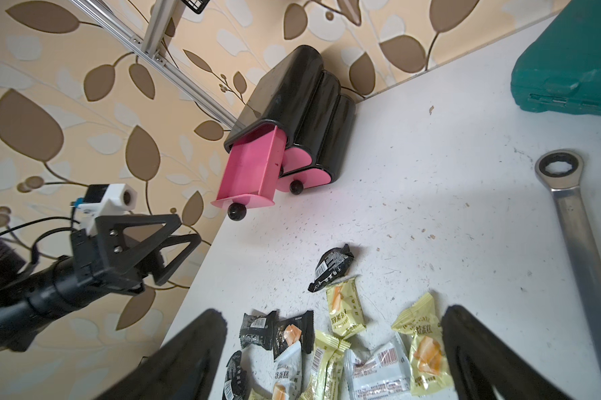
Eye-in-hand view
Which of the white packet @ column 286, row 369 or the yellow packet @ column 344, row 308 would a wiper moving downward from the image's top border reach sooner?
the yellow packet

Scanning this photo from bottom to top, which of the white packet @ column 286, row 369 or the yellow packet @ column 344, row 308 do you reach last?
the yellow packet

